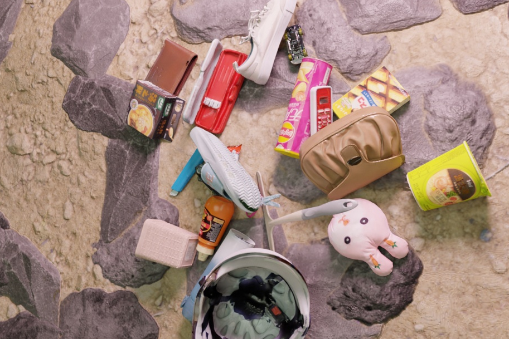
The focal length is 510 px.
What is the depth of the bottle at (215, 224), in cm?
114.6
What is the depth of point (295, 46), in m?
1.130
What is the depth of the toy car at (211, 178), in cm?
117.5
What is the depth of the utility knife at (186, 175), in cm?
121.0
